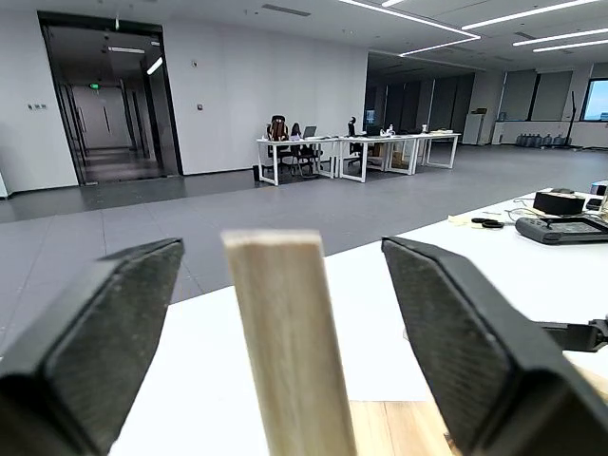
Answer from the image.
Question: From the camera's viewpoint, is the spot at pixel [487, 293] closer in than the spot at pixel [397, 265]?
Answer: yes

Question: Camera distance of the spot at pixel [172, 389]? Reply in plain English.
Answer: The spot at pixel [172, 389] sits about 0.318 m away.

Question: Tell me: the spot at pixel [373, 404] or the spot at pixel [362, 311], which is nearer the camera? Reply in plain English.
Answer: It's the spot at pixel [373, 404].

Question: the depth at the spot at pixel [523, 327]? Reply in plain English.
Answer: Roughly 0.053 m.

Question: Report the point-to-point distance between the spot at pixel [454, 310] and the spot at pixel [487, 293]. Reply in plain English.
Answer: About 0.007 m apart.

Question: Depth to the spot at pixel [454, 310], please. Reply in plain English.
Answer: Roughly 0.062 m.

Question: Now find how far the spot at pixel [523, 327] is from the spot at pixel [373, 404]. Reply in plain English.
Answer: Somewhere around 0.266 m.

